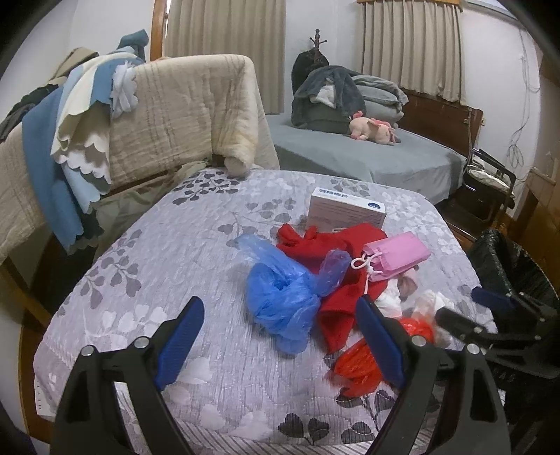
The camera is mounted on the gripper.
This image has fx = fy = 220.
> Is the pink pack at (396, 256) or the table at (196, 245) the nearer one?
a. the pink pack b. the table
a
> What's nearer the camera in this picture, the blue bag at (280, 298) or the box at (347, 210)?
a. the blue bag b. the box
a
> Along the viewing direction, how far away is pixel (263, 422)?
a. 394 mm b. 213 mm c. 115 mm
c
